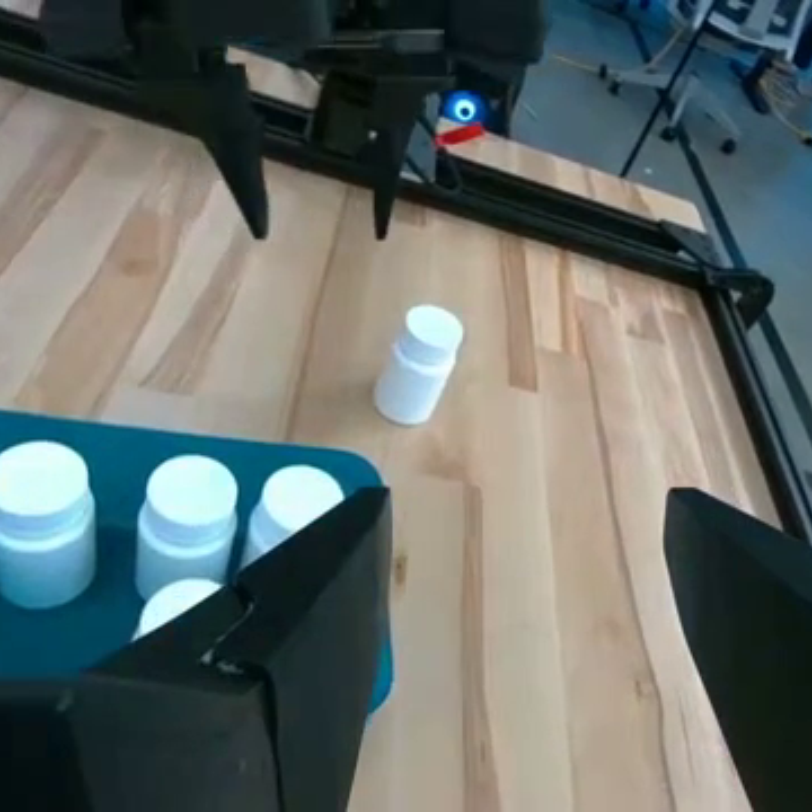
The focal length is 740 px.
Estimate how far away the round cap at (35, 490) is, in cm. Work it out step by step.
True size: about 3.8 cm
Endpoints: (30, 442), (41, 534)
Size in the image = sqrt((41 - 30)^2 + (534 - 442)^2) = 93 px
Distance = focal length * true size / size in the image = 740 * 3.8 / 93 = 30.2 cm
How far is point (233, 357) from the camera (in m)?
0.46
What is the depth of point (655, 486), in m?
0.51
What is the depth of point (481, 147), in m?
0.76
